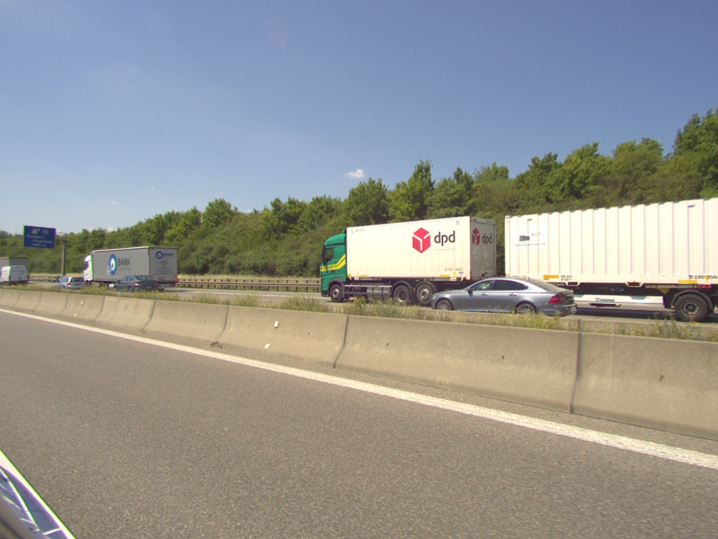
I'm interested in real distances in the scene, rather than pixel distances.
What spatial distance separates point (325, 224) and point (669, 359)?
188ft

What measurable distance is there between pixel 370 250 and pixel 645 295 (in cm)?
1221

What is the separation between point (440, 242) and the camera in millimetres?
20252

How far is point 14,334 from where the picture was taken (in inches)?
470

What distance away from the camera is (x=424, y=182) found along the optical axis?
170 ft

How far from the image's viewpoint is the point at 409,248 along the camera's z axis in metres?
21.5

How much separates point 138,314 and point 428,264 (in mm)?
12519

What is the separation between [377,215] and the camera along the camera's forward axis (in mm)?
56209

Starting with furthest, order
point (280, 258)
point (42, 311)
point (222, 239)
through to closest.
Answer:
1. point (222, 239)
2. point (280, 258)
3. point (42, 311)

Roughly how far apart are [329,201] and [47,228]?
48.1 meters

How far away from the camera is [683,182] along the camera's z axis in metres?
34.9

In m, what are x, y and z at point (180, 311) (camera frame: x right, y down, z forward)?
(-4.21, 0.97, 10.80)

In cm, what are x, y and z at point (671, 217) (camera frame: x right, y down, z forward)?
(1012, -162, 1428)

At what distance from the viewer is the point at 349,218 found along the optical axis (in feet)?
190

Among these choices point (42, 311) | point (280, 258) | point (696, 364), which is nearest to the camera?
point (696, 364)

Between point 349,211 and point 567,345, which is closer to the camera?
point 567,345

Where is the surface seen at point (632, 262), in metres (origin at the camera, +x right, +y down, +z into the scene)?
(9.31, -0.23, 15.04)

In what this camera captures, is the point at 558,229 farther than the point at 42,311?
No

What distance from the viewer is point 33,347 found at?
31.7 feet

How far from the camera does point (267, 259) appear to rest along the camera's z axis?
58.3 metres

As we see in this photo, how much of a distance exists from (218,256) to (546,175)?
45.6 m

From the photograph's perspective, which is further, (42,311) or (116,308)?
(42,311)

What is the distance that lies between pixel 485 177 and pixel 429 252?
1723 inches
